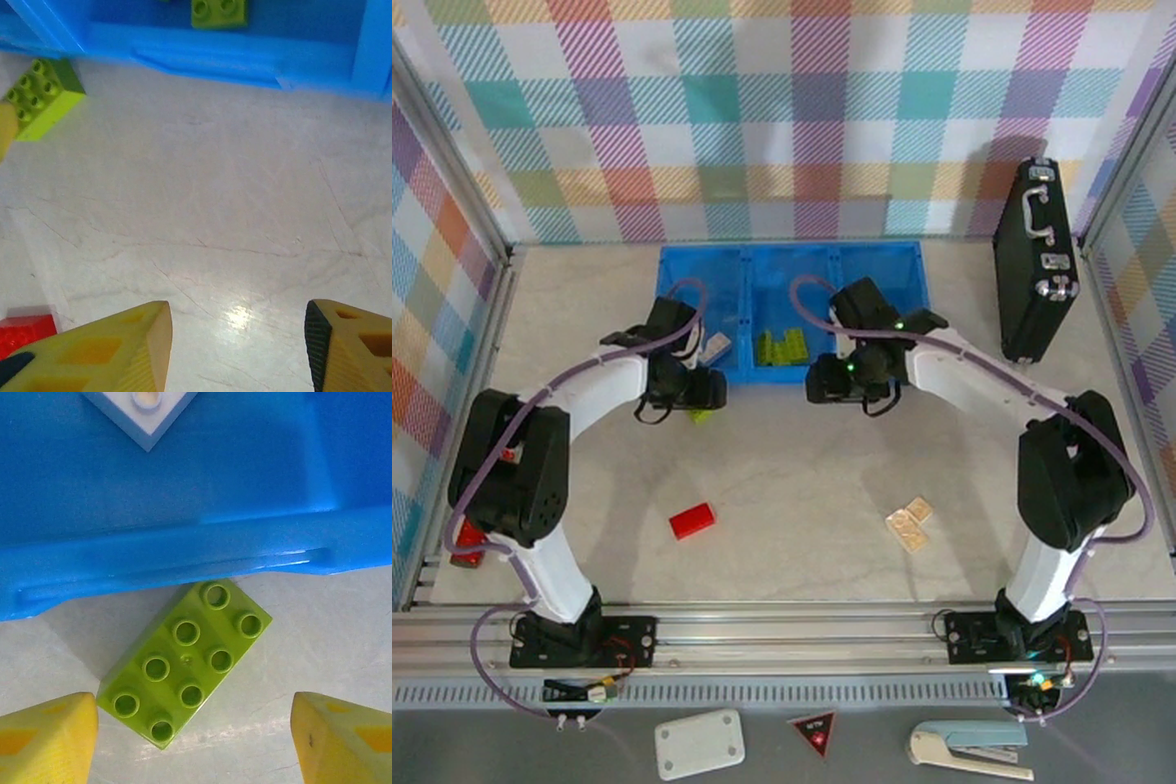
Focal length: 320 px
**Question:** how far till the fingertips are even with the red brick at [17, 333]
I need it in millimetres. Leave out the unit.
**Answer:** 120

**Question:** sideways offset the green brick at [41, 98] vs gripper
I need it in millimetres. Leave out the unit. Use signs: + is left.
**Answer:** 134

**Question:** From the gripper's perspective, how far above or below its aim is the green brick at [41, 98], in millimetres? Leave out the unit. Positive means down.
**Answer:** -37

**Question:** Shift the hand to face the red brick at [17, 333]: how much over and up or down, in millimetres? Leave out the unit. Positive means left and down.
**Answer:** 184, 149

